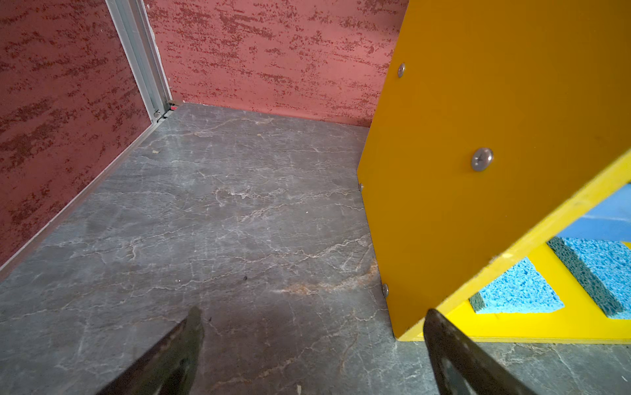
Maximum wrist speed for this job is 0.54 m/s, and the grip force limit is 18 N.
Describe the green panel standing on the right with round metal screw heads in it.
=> The panel with the round metal screw heads is yellow, not green.
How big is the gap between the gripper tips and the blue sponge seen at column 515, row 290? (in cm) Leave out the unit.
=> 20.4
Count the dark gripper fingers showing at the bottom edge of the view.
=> two fingers
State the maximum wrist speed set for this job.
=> The maximum wrist speed is 0.54 m/s.
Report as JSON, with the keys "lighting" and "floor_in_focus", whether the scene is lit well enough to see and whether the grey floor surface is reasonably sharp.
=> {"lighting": "well lit", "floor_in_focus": true}
